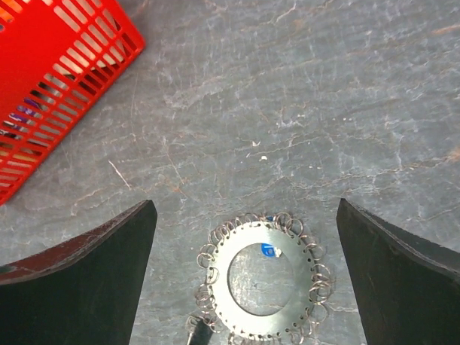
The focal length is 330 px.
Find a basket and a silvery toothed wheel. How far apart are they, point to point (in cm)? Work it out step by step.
Basket: pixel (35, 47), depth ≈ 41.2 cm
Silvery toothed wheel: pixel (276, 331), depth ≈ 38.0 cm
Gap in the image plane ≈ 46.4 cm
Depth gap = 41.2 - 38.0 = 3.2 cm
Straight-line distance = sqrt(gap in the image plane^2 + depth gap^2) = sqrt(46.4^2 + 3.2^2) = 46.5 cm
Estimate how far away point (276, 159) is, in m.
0.438
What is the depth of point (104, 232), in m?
0.106
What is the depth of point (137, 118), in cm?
52.4
